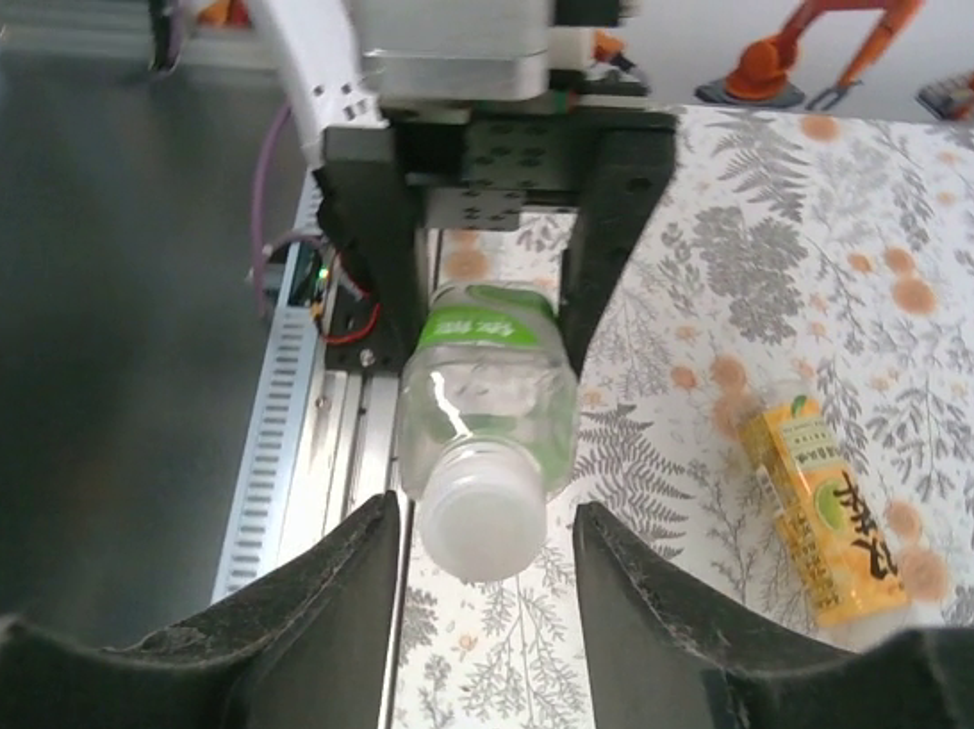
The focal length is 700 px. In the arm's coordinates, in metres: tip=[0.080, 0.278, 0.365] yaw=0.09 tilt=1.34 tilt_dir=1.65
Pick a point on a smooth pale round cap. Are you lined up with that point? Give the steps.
Smooth pale round cap: at (480, 512)
Where the gripper would land if lowered vertically: (479, 558)
Offset right in the image ≈ 0.000 m
Offset up in the image ≈ 0.009 m
Image right, in the arm's axes = (cos(yaw), sin(yaw)) = (cos(0.09), sin(0.09)) = (0.996, 0.090)
Image up, in the arm's axes = (-sin(yaw), cos(yaw)) = (-0.090, 0.996)
Move = offset right * image right + offset up * image up = 0.000 * (0.996, 0.090) + 0.009 * (-0.090, 0.996) = (-0.001, 0.009) m
New position = tip + move = (0.080, 0.278) + (-0.001, 0.009) = (0.079, 0.287) m
Length of the move = sqrt((-0.001)^2 + 0.009^2) = 0.009 m
Lined up (within 0.02 m)? 0.009 < 0.02, so yes
